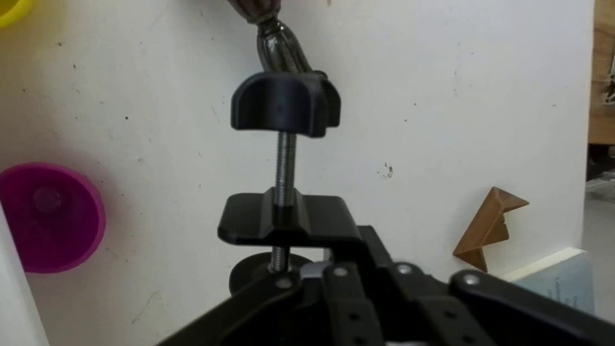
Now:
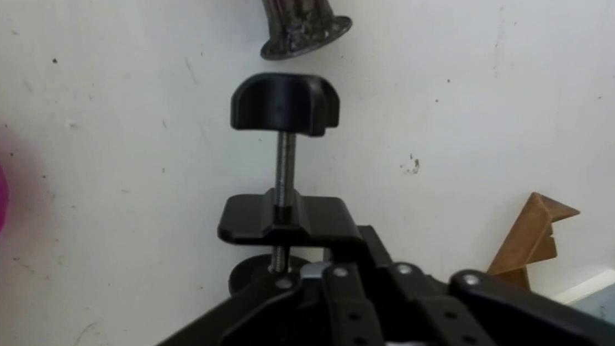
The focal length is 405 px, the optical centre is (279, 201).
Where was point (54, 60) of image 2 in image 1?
[126, 117]
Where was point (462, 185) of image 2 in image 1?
[429, 185]
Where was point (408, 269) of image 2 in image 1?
on the gripper
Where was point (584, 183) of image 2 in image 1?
[541, 177]
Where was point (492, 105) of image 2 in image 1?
[452, 121]
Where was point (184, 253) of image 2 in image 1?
[217, 243]
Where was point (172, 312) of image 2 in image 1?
[210, 283]
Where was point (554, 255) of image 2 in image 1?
[506, 238]
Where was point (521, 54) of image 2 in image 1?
[477, 79]
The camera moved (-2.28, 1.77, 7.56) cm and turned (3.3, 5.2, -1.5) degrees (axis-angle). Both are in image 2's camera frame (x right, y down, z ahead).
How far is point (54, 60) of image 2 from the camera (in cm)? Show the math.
In image 1: (126, 117)
Lens distortion: small
Corrected for the turn = (126, 117) rotated by (-3.3, -5.2, 1.5) degrees = (86, 134)
Shift in y = 134 − 60 = 74 px
Pixels from centre = 134 − 201 = -67 px
Depth = (focal length × move down − pixels from centre × move ahead) ÷ shift = (405 × 1.77 − (-67) × 7.56) ÷ 74 = (716.85 − (-506.52)) ÷ 74 = 1223.37 ÷ 74 = 16.5 cm
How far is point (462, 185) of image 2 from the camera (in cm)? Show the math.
In image 1: (429, 185)
Lens distortion: small
Corrected for the turn = (429, 185) rotated by (-3.3, -5.2, 1.5) degrees = (388, 212)
Shift in x = 388 − 462 = -74 px
Pixels from centre = 388 − 279 = 109 px
Depth = (focal length × move right − pixels from centre × move ahead) ÷ shift = (405 × (-2.28) − 109 × 7.56) ÷ (-74) = (-923.4 − 824.04) ÷ (-74) = -1747.44 ÷ (-74) = 23.6 cm
